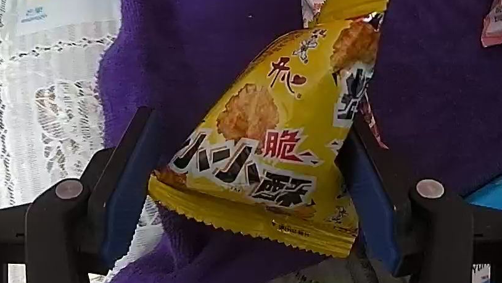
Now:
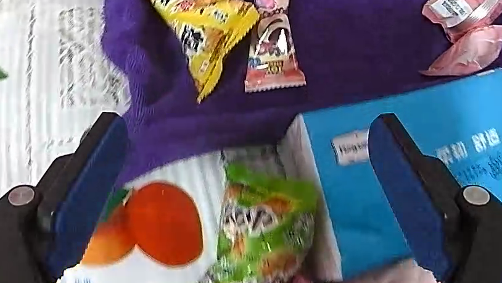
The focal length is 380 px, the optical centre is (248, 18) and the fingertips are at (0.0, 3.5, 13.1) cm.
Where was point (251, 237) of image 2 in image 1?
out of view
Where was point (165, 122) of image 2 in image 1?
[208, 251]
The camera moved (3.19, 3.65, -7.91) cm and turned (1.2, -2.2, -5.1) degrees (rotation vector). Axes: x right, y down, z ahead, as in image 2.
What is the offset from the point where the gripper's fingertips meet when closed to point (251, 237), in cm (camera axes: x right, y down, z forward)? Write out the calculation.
In image 1: out of view, so can't triangulate
Depth by eye ≈ 15.5 cm
Right of the camera ≈ 0.1 cm
Down from the camera ≈ 10.1 cm
Offset = (right, down, depth) − fingertips = (0.1, 10.1, 15.5) − (0.0, 3.5, 13.1) = (0.1, 6.6, 2.4) cm
Between the fingers? no
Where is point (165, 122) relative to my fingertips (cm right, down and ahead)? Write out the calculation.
In image 1: (208, 251)
Lens distortion: too large to triangulate
Depth by eye ≈ 18.8 cm
Right of the camera ≈ -4.3 cm
Down from the camera ≈ 5.4 cm
Offset = (right, down, depth) − fingertips = (-4.3, 5.4, 18.8) − (0.0, 3.5, 13.1) = (-4.3, 1.9, 5.7) cm
Between the fingers? no
